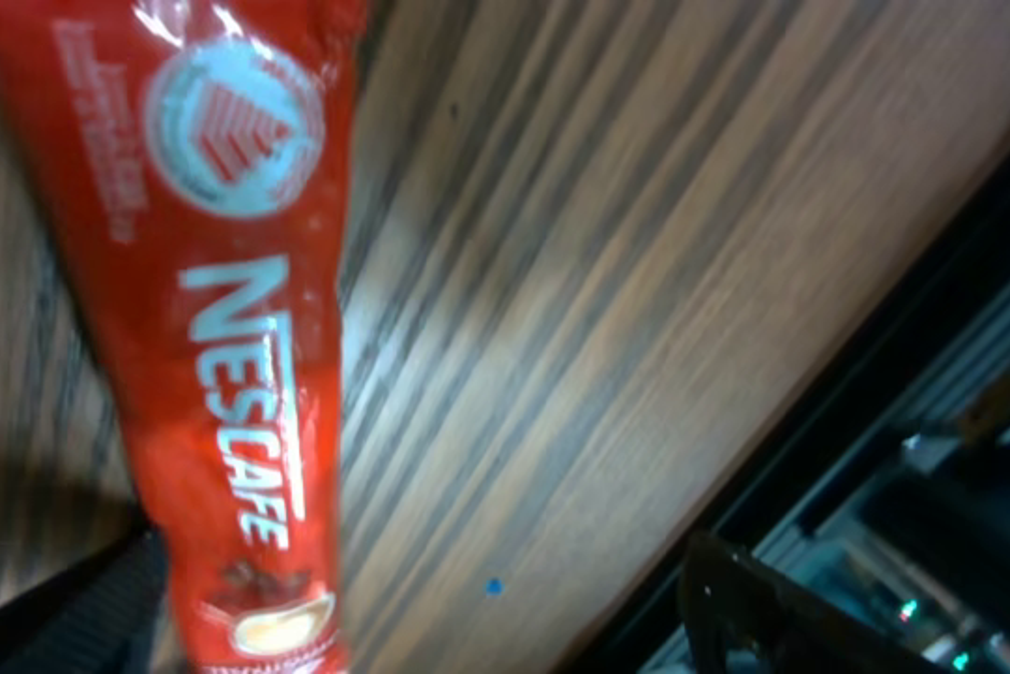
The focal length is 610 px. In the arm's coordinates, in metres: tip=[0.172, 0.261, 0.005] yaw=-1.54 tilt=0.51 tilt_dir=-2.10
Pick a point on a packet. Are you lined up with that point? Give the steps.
Packet: at (174, 100)
Going straight down, the gripper lands at: (373, 466)
Offset right in the picture ≈ -0.018 m
Offset up in the picture ≈ 0.069 m
Picture right, in the arm's axes = (cos(yaw), sin(yaw)) = (cos(-1.54), sin(-1.54)) = (0.031, -1.000)
Picture up, in the arm's axes = (-sin(yaw), cos(yaw)) = (1.000, 0.031)
Move = offset right · picture right + offset up · picture up = -0.018 · (0.031, -1.000) + 0.069 · (1.000, 0.031) = (0.068, 0.020) m
New position = tip + move = (0.172, 0.261) + (0.068, 0.020) = (0.240, 0.281) m
Length of the move = √(0.068² + 0.020²) = 0.071 m
Lined up (within 0.02 m)? 0.071 ≥ 0.02, so no
